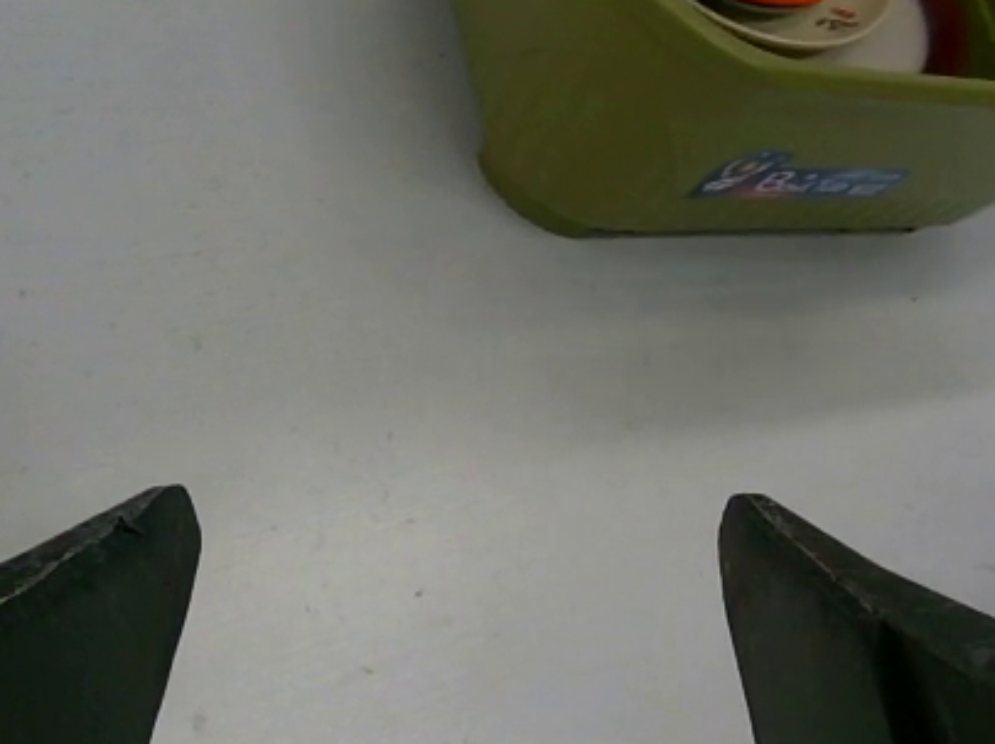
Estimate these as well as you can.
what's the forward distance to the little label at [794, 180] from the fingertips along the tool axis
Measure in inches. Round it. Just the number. 11
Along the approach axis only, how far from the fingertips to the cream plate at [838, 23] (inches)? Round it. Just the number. 15
